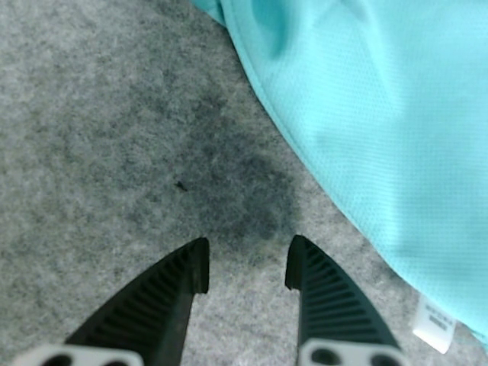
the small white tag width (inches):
0.7
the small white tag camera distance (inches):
5.5
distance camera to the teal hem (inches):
5.3
